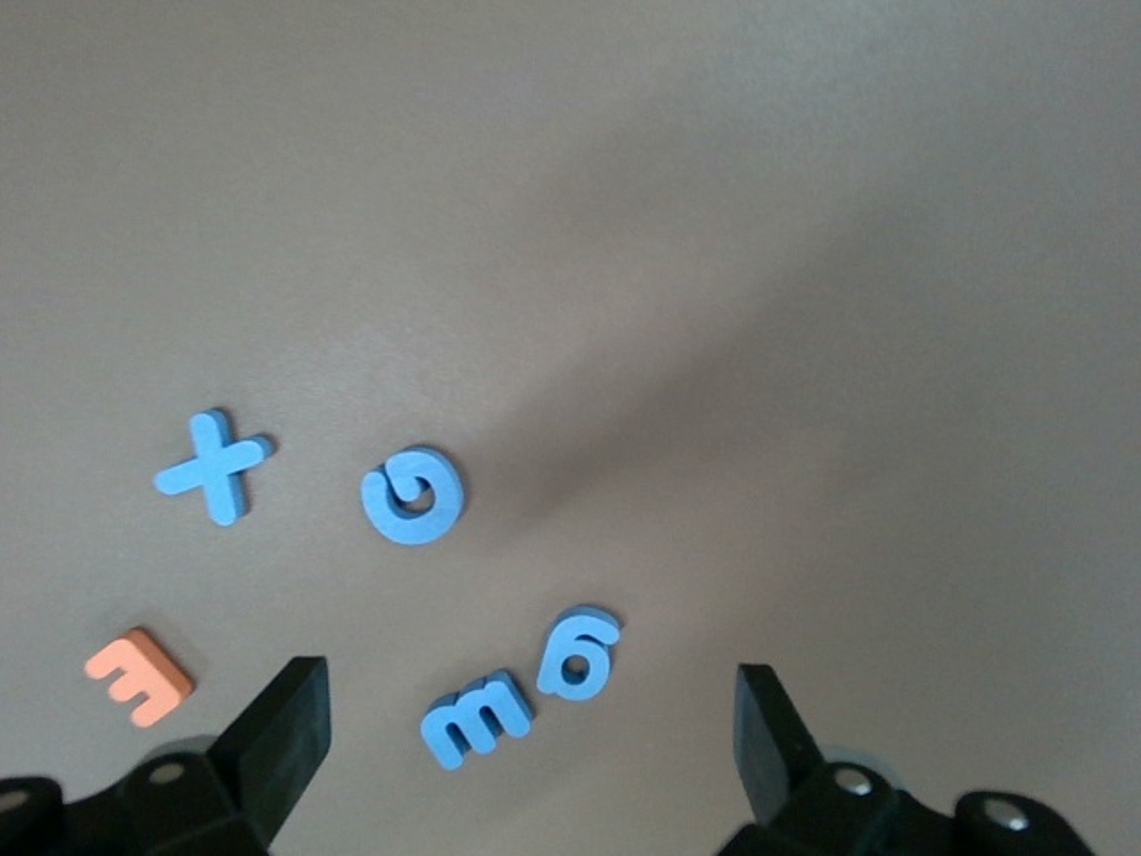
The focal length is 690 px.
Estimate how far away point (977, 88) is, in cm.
21.4
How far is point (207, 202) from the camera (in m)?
0.218
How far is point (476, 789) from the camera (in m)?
0.259
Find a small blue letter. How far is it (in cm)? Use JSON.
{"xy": [583, 632], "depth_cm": 24.1}
